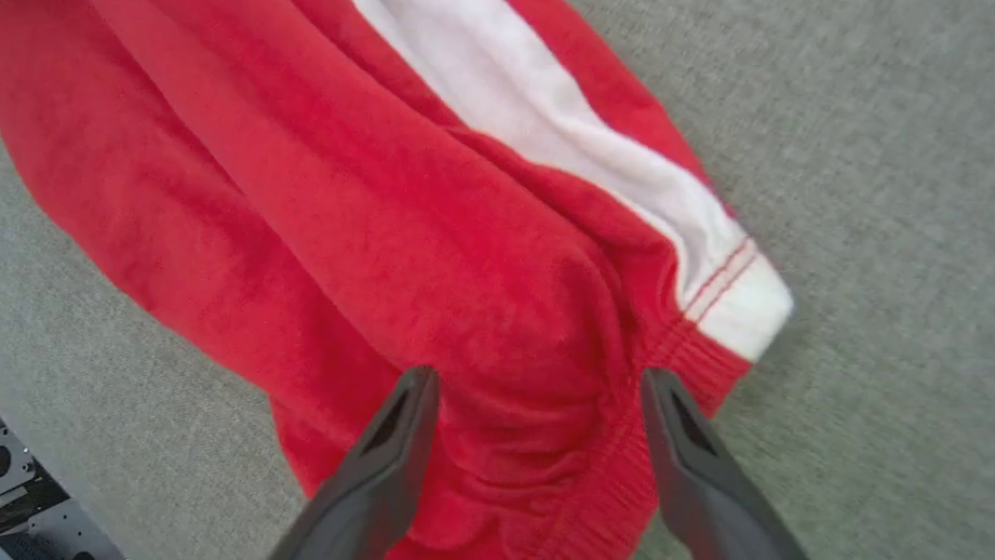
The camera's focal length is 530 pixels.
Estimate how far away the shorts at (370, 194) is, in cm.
13.5
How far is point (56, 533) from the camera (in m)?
0.40
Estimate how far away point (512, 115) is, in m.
0.12
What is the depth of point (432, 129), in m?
0.12
